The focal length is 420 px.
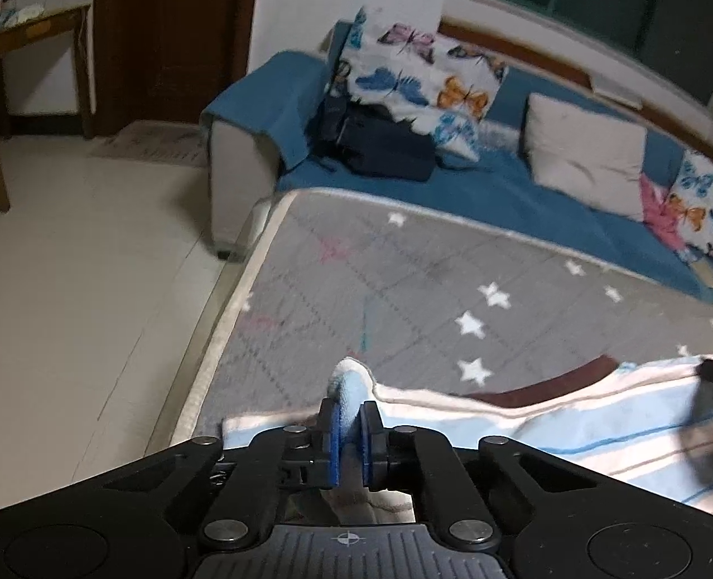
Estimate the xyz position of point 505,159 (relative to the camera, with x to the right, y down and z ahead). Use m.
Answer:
(0.593, -0.524, 1.541)

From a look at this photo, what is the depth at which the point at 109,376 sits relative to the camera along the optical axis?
94.5cm

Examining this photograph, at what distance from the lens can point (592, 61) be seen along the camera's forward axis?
73.16 inches

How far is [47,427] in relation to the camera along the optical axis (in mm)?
792

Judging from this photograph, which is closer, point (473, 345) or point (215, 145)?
point (473, 345)

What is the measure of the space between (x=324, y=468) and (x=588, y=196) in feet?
5.484

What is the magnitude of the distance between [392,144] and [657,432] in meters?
1.070

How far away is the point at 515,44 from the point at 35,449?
229.8 cm

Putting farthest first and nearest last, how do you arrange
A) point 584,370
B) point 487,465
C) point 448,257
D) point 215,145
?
point 215,145 > point 448,257 > point 584,370 > point 487,465

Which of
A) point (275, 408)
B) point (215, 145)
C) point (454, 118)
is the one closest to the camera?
point (275, 408)

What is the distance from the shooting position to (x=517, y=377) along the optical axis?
0.287 meters

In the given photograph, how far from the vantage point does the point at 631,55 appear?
189.0cm

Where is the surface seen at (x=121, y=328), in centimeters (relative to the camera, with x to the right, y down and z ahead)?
(-67.5, 10.6, 106.1)

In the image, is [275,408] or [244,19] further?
[244,19]

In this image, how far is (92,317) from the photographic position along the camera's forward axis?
106.0 centimetres

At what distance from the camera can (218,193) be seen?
112.9cm

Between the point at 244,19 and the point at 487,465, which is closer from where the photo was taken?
the point at 487,465

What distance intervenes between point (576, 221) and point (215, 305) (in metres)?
1.334

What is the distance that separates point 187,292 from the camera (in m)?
1.204

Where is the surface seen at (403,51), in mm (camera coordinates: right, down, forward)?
(173, -869, 1338)

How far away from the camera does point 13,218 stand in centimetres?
129.8

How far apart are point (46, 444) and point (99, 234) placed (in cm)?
82.9

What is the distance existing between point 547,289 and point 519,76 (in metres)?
1.445
